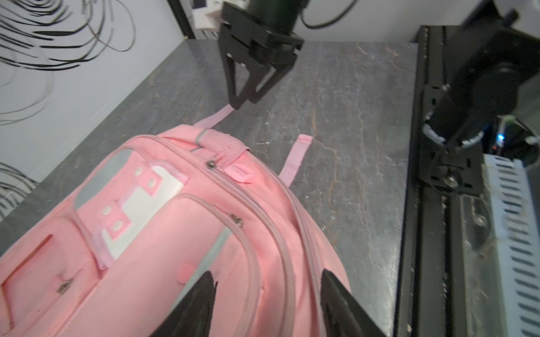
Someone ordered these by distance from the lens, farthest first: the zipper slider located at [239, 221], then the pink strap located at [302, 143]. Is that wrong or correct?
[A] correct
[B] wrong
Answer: [B]
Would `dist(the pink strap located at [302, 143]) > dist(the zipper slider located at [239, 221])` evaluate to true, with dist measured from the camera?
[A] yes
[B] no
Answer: [A]
